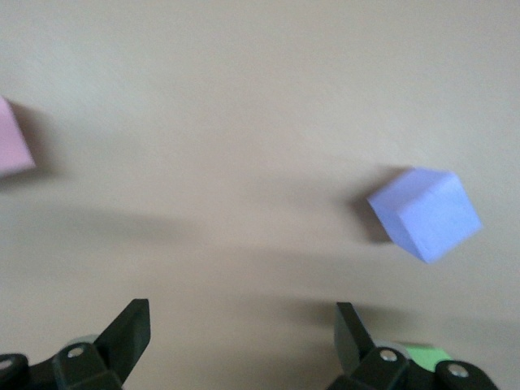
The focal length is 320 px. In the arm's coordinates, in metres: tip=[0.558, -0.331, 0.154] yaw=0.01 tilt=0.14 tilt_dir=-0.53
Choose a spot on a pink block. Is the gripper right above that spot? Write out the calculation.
Pink block: at (15, 154)
Spot straight below the gripper: (233, 235)
Gap right in the image ~ -0.186 m
Gap up in the image ~ 0.086 m
Image right, in the arm's axes = (cos(yaw), sin(yaw)) = (cos(0.01), sin(0.01)) = (1.000, 0.010)
Image up, in the arm's axes = (-sin(yaw), cos(yaw)) = (-0.010, 1.000)
Move = gap right * image right + gap up * image up = -0.186 * (1.000, 0.010) + 0.086 * (-0.010, 1.000) = (-0.187, 0.084) m
Target = tip + move = (0.558, -0.331) + (-0.187, 0.084) = (0.371, -0.247) m
Length of the move = sqrt((-0.187)**2 + 0.084**2) = 0.205 m
Lined up (within 0.02 m)? 0.205 >= 0.02, so no
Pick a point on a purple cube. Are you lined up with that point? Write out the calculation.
Purple cube: at (426, 214)
Spot straight below the gripper: (233, 235)
Gap right in the image ~ 0.167 m
Gap up in the image ~ 0.026 m
Image right, in the arm's axes = (cos(yaw), sin(yaw)) = (cos(0.01), sin(0.01)) = (1.000, 0.010)
Image up, in the arm's axes = (-sin(yaw), cos(yaw)) = (-0.010, 1.000)
Move = gap right * image right + gap up * image up = 0.167 * (1.000, 0.010) + 0.026 * (-0.010, 1.000) = (0.167, 0.028) m
Target = tip + move = (0.558, -0.331) + (0.167, 0.028) = (0.725, -0.303) m
Length of the move = sqrt(0.167**2 + 0.028**2) = 0.169 m
Lined up (within 0.02 m)? 0.169 >= 0.02, so no
